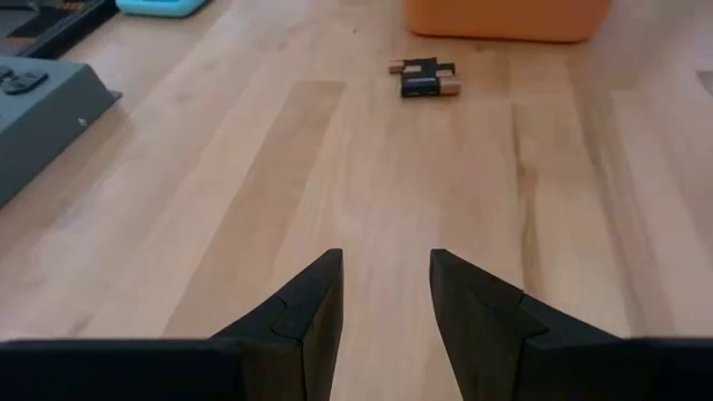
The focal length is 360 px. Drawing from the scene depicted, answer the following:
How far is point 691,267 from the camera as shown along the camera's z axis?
0.187 metres

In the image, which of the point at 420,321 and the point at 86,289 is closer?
the point at 420,321

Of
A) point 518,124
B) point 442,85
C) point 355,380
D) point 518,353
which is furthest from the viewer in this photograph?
point 442,85

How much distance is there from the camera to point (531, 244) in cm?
20.5

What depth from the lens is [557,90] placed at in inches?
11.36

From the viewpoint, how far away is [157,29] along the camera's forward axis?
435 mm

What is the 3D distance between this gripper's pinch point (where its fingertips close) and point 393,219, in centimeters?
11.7

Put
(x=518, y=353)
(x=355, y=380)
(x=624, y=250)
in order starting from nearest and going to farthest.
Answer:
(x=518, y=353), (x=355, y=380), (x=624, y=250)

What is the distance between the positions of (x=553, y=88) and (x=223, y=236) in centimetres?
27.6

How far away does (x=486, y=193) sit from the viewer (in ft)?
0.760

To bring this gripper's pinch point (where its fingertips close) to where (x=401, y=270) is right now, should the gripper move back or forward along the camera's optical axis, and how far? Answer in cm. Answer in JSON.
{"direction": "forward", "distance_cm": 9.5}

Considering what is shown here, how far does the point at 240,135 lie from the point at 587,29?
0.309 meters

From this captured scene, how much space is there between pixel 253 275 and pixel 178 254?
0.054 metres

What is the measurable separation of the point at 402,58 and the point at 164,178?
9.14 inches

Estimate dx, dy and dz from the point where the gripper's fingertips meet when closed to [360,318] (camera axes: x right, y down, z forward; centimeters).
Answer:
(-1.0, 4.1, 8.0)

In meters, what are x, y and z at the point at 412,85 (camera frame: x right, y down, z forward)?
(0.043, -0.097, 0.293)

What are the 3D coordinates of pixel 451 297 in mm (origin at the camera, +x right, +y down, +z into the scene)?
(23, 23, 89)

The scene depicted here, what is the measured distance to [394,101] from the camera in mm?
299

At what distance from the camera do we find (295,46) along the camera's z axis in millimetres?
375

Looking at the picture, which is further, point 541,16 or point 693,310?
point 541,16

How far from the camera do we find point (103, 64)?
39.4 centimetres

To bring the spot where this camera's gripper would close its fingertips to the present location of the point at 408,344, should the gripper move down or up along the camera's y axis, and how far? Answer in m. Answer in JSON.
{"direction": "down", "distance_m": 0.051}

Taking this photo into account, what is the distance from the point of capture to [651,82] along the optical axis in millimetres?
283

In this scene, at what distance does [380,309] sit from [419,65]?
0.715 ft

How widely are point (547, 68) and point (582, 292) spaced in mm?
209

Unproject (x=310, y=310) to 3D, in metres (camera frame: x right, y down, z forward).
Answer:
(-0.009, 0.020, 0.068)

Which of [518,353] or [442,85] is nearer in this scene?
[518,353]
